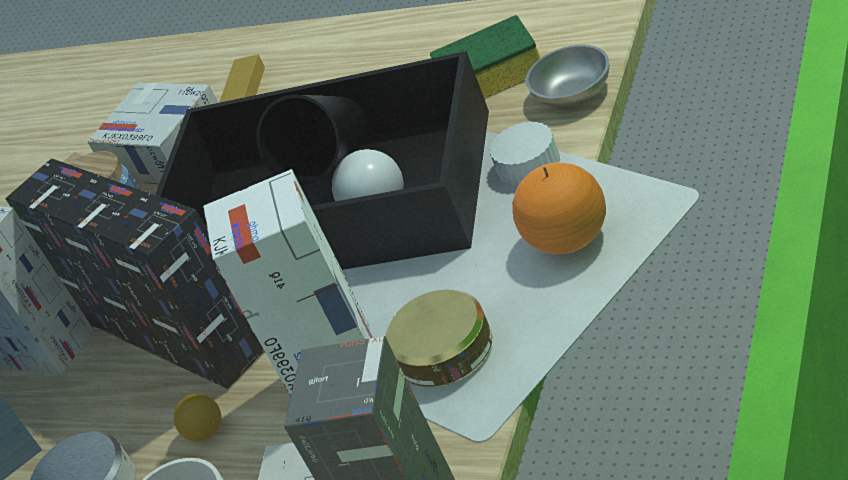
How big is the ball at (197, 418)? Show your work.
True size ≈ 3.9 cm
Edges: (197, 394), (197, 441)
Size in the image = 441 − 394 = 47 px
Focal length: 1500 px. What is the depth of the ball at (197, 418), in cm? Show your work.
Distance from the camera = focal length × true size ÷ size in the image = 1500 × 3.9 ÷ 47 = 124.5 cm
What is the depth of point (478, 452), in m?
1.157
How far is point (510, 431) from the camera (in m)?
1.162
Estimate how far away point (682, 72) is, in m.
2.899
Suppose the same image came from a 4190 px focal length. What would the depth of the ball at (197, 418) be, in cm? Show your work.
Distance from the camera = focal length × true size ÷ size in the image = 4190 × 3.9 ÷ 47 = 347.7 cm
